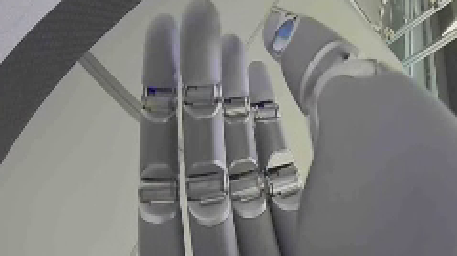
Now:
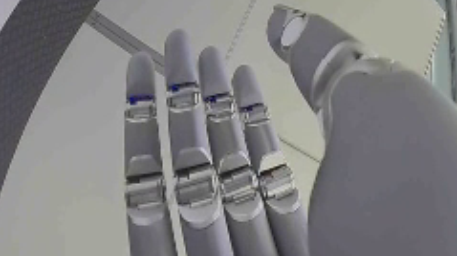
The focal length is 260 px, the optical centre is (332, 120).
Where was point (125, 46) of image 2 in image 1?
[111, 92]
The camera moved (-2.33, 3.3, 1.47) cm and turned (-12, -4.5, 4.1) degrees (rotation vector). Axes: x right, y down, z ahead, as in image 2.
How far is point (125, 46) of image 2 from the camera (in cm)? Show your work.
In image 1: (111, 92)
Lens distortion: too large to triangulate
Depth ≈ 103.5 cm
